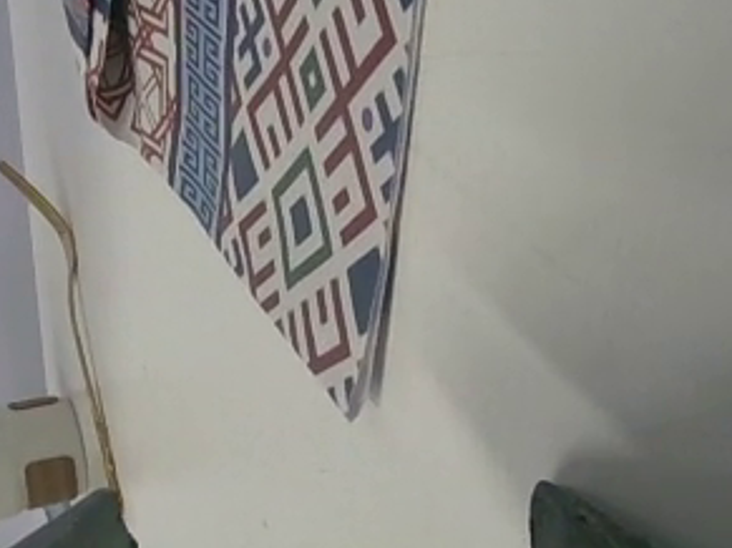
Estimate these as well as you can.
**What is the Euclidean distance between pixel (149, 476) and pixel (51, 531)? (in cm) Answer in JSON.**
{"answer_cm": 32.5}

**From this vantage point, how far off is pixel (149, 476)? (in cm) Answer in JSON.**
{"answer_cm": 43.1}

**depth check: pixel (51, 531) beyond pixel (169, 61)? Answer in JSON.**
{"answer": false}

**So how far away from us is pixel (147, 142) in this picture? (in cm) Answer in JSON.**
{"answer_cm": 33.1}

